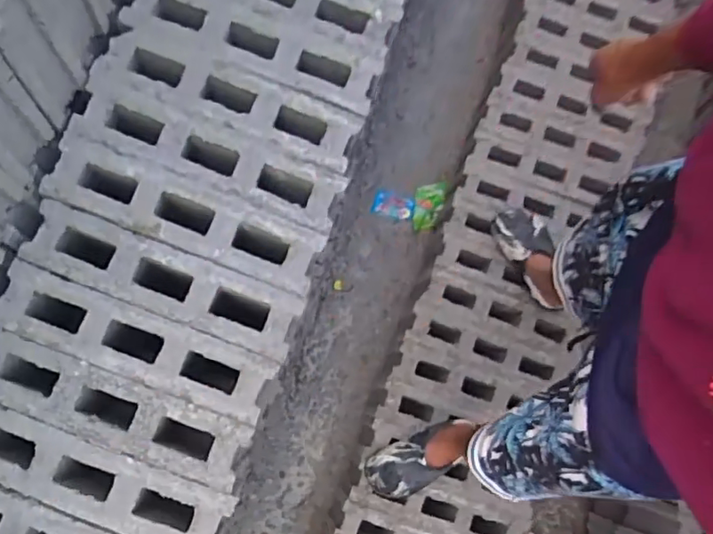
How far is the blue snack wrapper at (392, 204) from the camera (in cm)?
170.2
